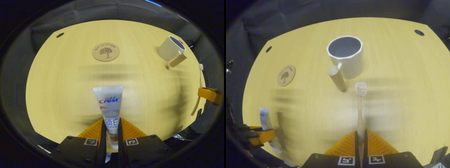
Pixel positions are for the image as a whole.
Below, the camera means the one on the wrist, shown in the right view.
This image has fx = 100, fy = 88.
Operator: How far is the point at (357, 144) away from the point at (330, 127)? (in cm) Digits only.
Robot: 11.4
Operator: Could you check if the point at (376, 127) is closer to the camera than 22 cm? Return a boolean.
Robot: True
Operator: distance from camera to the point at (377, 73)? (in cm) Digits only.
Robot: 23.1
